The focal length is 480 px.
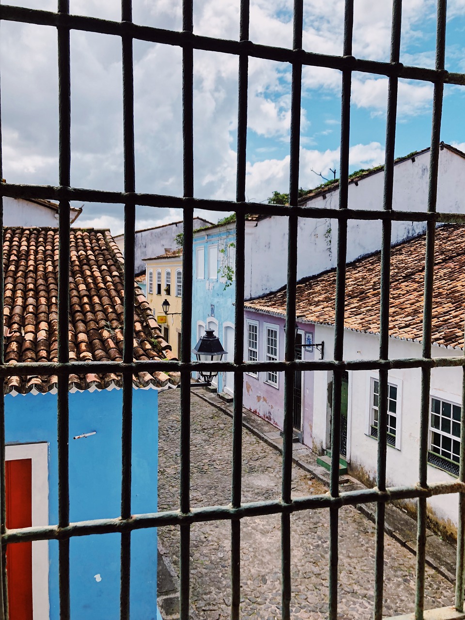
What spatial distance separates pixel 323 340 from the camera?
1031 centimetres

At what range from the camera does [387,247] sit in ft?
5.47

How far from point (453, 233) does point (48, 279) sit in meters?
8.96

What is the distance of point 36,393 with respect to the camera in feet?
15.1

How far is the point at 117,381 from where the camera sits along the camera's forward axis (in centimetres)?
443

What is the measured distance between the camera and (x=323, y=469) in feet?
32.5

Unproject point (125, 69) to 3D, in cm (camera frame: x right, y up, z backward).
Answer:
(-32, 73, -145)

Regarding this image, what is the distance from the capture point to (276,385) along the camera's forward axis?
12391mm

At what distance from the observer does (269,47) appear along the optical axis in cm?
157

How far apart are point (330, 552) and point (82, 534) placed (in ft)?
2.66

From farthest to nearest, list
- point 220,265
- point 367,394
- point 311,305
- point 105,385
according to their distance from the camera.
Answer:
point 220,265, point 311,305, point 367,394, point 105,385

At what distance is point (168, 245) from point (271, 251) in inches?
451

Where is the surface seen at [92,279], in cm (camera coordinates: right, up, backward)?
(-185, 41, -636)

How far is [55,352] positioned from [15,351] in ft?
1.16

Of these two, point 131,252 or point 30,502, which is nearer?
point 131,252

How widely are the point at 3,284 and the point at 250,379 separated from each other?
12.7 metres

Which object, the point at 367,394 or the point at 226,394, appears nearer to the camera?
the point at 367,394

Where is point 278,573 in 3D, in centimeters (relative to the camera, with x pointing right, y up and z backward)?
(62, -356, -648)

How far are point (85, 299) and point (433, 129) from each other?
4.76 m

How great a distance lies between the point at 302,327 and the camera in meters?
11.1

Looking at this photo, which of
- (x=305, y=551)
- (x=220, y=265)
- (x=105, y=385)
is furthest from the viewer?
(x=220, y=265)

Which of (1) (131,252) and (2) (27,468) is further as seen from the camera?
(2) (27,468)

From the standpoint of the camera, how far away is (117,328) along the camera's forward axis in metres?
5.29
